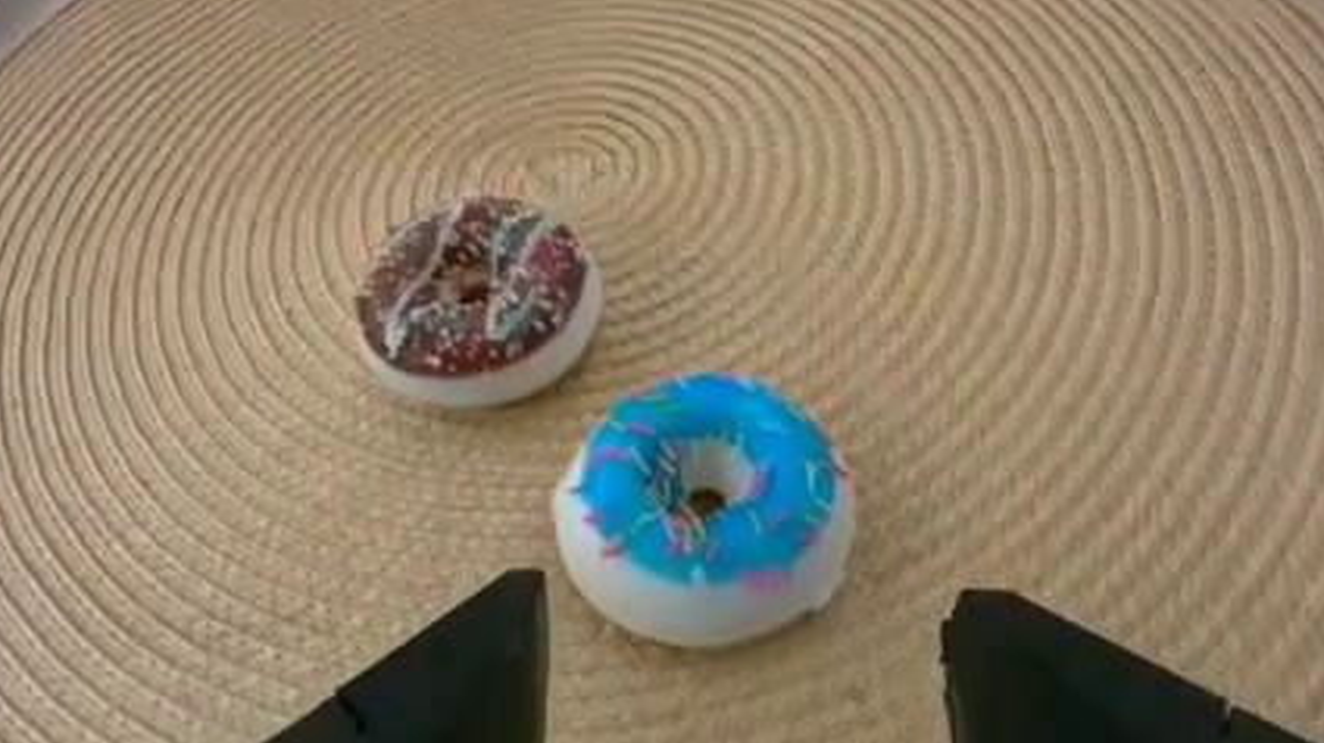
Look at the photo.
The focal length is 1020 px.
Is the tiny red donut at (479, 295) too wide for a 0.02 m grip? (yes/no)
yes
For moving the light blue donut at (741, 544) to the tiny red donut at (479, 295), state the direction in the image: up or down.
up
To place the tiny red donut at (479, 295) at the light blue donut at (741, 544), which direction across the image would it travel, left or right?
right
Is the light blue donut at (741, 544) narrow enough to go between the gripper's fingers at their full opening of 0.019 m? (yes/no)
no
